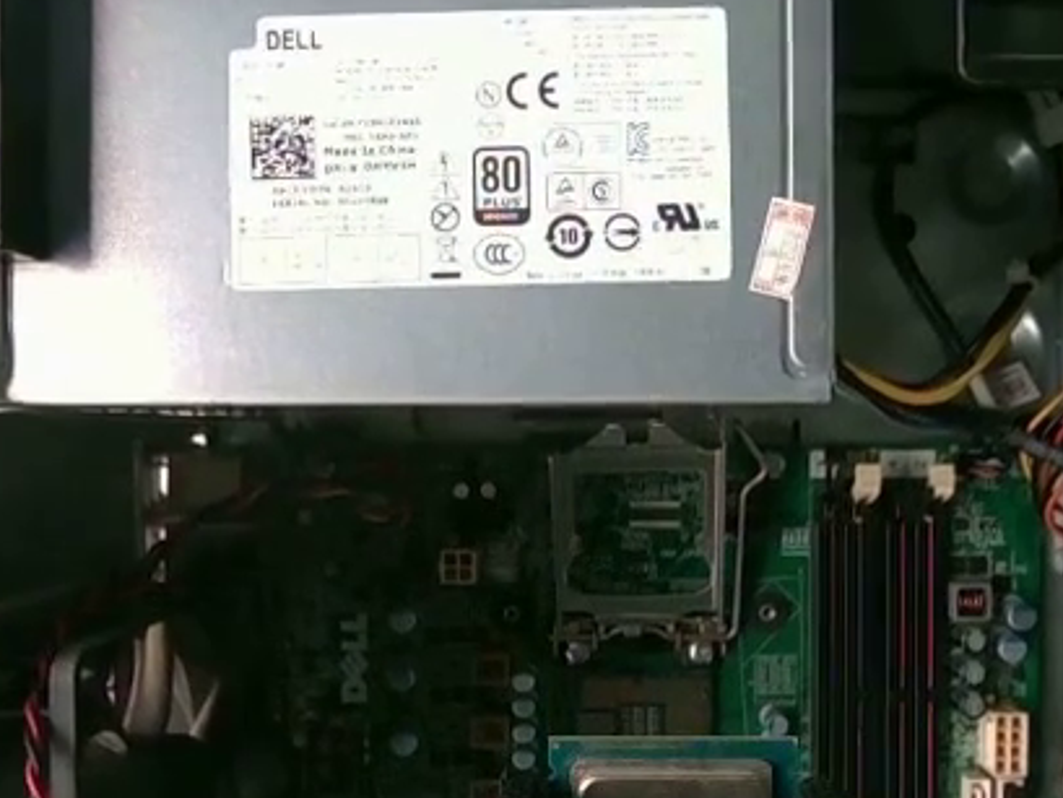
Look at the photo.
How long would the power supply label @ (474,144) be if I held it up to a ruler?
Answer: 7.7 cm
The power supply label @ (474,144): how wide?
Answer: 4.2 cm
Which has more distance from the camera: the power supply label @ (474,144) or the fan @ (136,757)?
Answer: the fan
